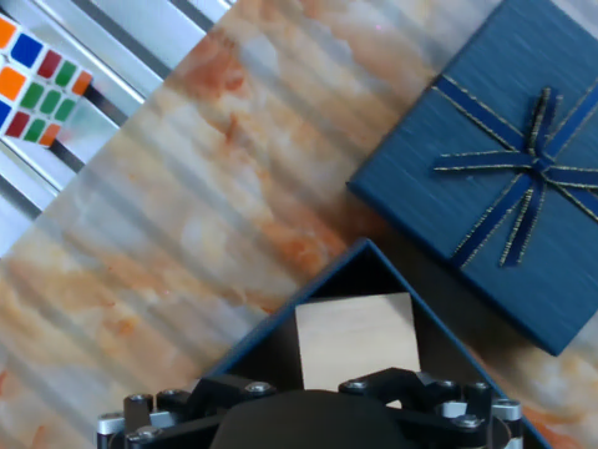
From the viewpoint of this photo, point (327, 173) is 0.347 metres away.
Going straight from point (278, 317) to point (503, 316) covers 0.135 metres.
As far as I can tell, point (379, 122) is 0.345 metres from the camera.
